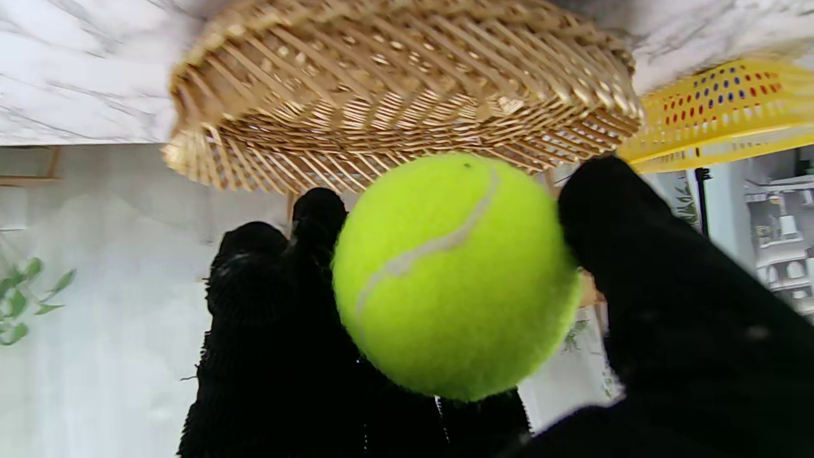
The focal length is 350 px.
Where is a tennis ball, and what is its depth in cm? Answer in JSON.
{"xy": [456, 287], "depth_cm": 7.5}
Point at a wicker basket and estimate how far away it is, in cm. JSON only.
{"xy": [326, 88], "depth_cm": 13.8}
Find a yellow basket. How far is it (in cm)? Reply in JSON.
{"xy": [733, 115], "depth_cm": 27.8}
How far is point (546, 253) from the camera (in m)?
0.08
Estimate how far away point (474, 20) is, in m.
0.15
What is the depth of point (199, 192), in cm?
58.0
